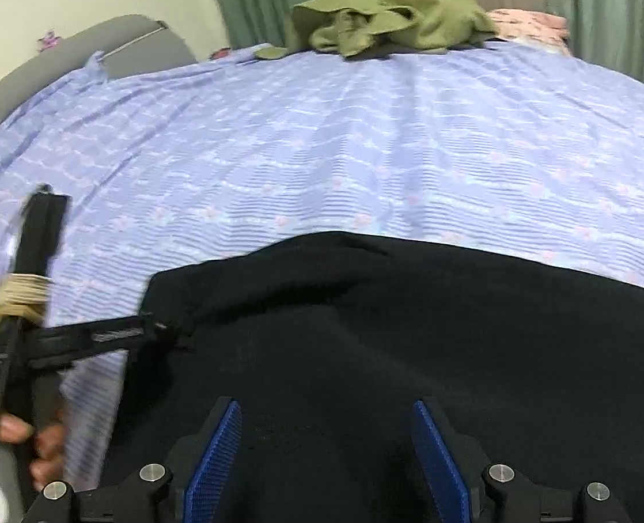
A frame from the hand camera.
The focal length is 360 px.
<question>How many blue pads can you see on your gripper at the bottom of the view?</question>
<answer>Two blue pads.</answer>
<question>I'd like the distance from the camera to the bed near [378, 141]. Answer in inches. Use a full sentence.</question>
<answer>From the lens, the bed near [378, 141] is about 16.7 inches away.</answer>
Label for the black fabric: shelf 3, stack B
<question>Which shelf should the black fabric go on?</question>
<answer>It should go on shelf 3.</answer>
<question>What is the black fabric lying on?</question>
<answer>It is lying on a bed covered with a light purple-blue patterned sheet.</answer>
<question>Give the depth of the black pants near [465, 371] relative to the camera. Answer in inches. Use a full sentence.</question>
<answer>The black pants near [465, 371] appears at a camera distance of 7.3 inches.</answer>
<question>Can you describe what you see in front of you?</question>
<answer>A black piece of fabric is spread out close to my gripper on a bed with a patterned, light purple-blue sheet. A crumpled green cloth lies at the far side, near a peach-coloured one, with green curtains behind. On the left, a hand is near a black device with a tan band wrapped around it.</answer>
